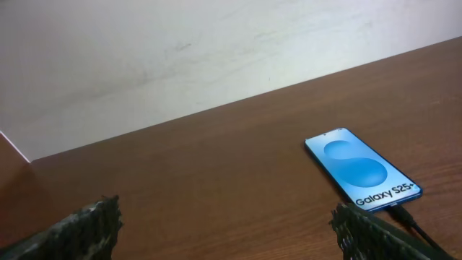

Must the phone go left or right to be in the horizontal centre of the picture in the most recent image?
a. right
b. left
b
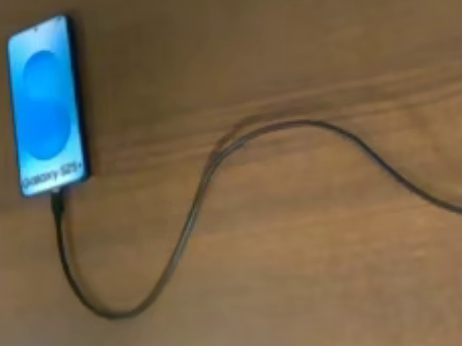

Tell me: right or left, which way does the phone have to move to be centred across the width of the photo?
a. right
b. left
a
